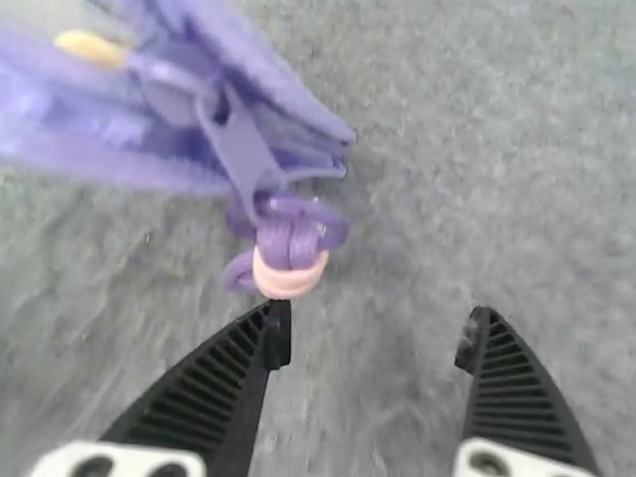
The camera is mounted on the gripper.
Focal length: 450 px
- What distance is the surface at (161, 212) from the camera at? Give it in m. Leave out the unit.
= 0.225
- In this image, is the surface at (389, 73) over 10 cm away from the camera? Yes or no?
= Yes
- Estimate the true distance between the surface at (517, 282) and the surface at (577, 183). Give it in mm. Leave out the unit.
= 74
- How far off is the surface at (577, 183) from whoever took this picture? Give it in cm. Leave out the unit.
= 25.8
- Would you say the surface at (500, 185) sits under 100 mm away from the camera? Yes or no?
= No
